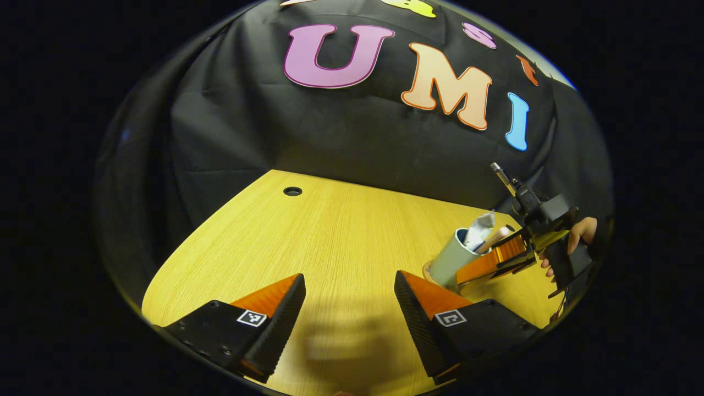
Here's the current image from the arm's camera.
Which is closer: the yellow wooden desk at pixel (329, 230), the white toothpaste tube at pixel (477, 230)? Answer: The white toothpaste tube.
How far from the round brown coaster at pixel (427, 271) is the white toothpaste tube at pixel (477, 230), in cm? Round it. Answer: Around 14cm.
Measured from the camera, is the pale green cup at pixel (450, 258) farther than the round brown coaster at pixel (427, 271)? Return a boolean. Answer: False
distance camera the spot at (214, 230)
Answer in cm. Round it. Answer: Around 28cm.
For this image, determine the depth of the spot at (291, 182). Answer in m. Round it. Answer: Around 0.53m.
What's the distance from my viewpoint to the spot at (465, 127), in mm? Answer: Around 456mm.
